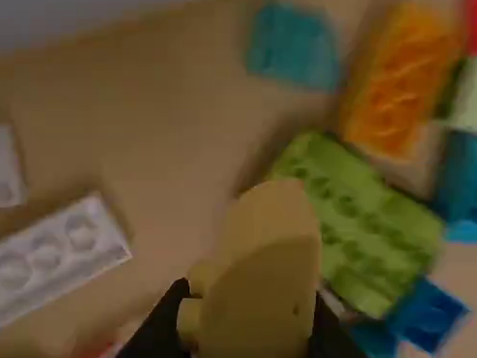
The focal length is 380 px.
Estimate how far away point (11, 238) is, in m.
0.148
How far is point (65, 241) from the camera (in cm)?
15.2
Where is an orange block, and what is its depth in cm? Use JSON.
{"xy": [397, 84], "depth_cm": 15.8}
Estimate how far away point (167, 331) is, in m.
0.067
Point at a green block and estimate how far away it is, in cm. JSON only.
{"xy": [381, 236], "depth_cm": 16.9}
